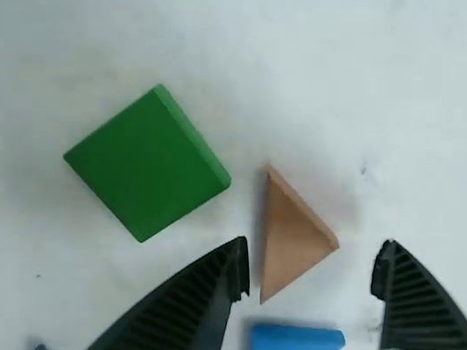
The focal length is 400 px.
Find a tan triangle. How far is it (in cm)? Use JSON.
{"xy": [292, 235], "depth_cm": 13.9}
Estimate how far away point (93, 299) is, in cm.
15.2
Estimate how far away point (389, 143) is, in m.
0.134
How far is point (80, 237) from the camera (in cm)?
14.2
